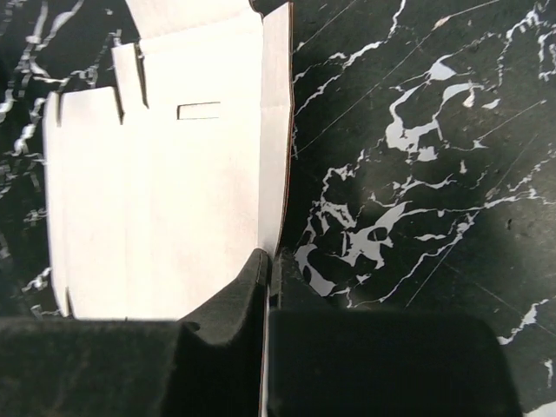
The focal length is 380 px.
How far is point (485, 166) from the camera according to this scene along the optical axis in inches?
5.84

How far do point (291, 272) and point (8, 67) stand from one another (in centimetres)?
30.2

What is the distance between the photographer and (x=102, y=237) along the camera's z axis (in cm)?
24.5

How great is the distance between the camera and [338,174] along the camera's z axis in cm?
17.8

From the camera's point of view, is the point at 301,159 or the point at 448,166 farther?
the point at 301,159

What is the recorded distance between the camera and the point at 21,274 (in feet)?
1.03

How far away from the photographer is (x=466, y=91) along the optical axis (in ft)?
0.49

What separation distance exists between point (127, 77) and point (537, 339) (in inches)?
9.10

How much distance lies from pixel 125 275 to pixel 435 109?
0.19m

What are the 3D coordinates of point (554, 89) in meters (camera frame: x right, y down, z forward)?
(0.103, -0.044, 0.135)

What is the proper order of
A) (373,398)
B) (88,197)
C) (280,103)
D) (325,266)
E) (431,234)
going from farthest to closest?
(88,197) → (325,266) → (431,234) → (280,103) → (373,398)

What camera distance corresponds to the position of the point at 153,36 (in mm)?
185

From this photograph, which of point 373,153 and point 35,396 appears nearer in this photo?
point 35,396

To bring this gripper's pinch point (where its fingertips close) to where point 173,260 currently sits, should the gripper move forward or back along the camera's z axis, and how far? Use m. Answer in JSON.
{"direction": "forward", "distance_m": 0.044}

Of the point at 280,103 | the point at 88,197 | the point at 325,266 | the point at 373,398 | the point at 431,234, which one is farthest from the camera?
the point at 88,197

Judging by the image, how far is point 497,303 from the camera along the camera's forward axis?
0.497 ft

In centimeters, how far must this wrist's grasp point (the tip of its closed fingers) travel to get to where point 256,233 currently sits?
1.2

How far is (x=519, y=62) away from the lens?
139 millimetres

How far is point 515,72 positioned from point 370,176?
6.9cm

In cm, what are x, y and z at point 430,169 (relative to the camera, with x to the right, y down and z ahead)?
(6.5, -1.7, 15.8)

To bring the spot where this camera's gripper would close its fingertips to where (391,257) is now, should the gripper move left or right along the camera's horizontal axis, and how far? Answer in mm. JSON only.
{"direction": "right", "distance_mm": 54}

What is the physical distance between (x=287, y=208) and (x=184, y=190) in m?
0.05

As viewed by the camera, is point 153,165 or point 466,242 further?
point 153,165

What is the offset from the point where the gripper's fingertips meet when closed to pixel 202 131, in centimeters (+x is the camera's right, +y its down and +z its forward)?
(-3.1, -5.4, 2.1)

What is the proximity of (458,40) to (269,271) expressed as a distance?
0.389 ft

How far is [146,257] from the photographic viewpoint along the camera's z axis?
0.691ft

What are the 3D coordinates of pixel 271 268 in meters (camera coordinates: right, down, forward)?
(-0.002, 0.020, 0.125)
